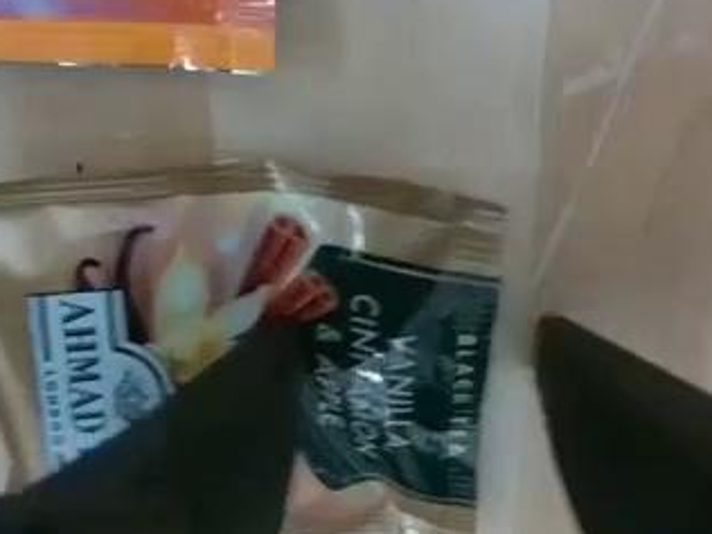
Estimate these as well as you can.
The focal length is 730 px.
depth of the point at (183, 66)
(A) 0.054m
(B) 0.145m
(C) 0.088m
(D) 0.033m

C

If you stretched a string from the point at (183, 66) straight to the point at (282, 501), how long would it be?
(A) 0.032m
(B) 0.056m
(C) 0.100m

B

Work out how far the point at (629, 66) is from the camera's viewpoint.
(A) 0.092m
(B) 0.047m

A

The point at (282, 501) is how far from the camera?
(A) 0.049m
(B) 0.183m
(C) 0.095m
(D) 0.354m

C

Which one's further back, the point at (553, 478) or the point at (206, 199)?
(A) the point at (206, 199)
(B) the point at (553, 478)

B

